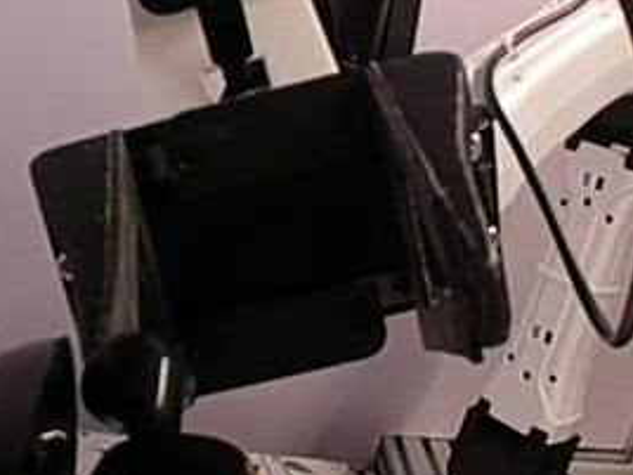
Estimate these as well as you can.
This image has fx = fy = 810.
Weighing the point at x=369, y=187 against the point at x=556, y=206 for camera distance, the nearer is the point at x=369, y=187.
Along the camera's viewing axis, the point at x=393, y=303 is 19.8 centimetres out.
Of the point at x=112, y=194 and the point at x=372, y=105, the shallower in depth is the point at x=112, y=194.
The camera is separated from the point at x=53, y=194 by 15.6 centimetres.
